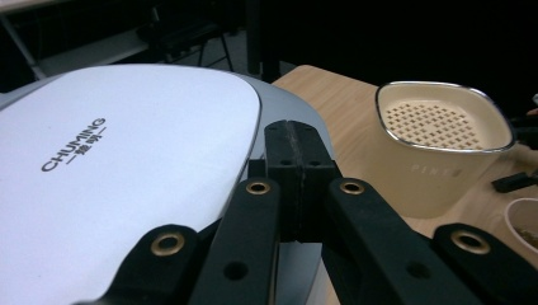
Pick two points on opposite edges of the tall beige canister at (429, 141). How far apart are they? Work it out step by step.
Real size: about 15.9 cm
Edge pixels: (378, 90), (471, 183)
Size in pixels = sqrt((471 - 378)^2 + (183 - 90)^2) = 132 px
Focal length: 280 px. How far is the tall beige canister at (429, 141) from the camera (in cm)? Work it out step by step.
Distance from the camera = focal length * real size / size in pixels = 280 * 15.9 / 132 = 33.7 cm
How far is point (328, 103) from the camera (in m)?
0.59
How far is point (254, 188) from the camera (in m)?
0.08
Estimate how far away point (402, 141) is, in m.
0.30
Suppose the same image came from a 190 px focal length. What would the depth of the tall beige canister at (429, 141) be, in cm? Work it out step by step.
Distance from the camera = focal length * real size / size in pixels = 190 * 15.9 / 132 = 22.9 cm
